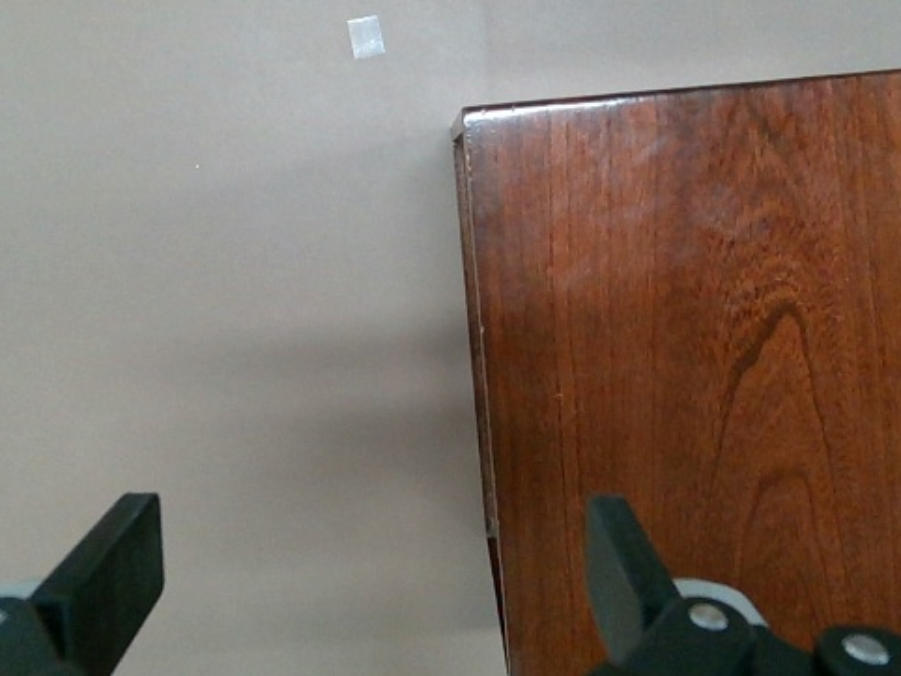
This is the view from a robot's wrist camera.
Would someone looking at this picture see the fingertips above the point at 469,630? Yes.
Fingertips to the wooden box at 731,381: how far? The wooden box at 731,381 is located 27.3 centimetres from the end effector's fingertips.
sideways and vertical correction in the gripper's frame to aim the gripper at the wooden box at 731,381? To center the wooden box at 731,381 on the tool axis, the gripper moves 17.2 centimetres right and 3.0 centimetres down.
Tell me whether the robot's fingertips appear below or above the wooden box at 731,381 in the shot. In the shot, the robot's fingertips are below the wooden box at 731,381.
